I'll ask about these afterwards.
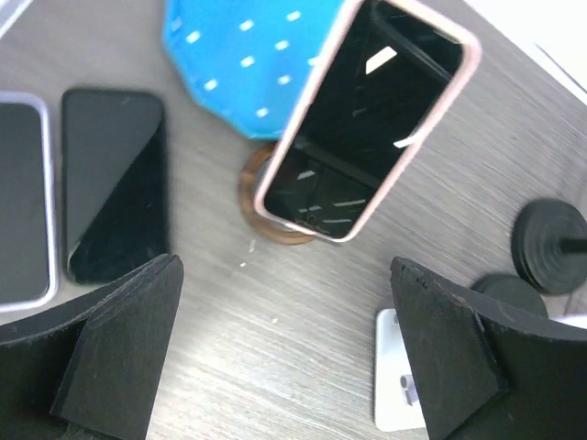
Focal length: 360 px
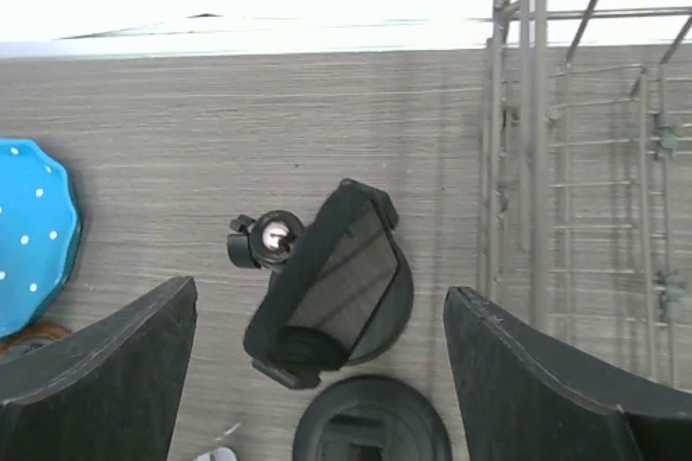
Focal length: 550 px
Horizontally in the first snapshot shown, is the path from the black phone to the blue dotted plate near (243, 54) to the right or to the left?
right

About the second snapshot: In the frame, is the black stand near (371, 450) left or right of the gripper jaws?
right

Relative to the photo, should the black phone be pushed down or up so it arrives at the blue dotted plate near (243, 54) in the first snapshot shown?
up

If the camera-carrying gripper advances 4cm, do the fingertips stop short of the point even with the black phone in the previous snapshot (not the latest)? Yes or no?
yes

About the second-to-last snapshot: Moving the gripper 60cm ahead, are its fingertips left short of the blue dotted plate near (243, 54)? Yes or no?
no

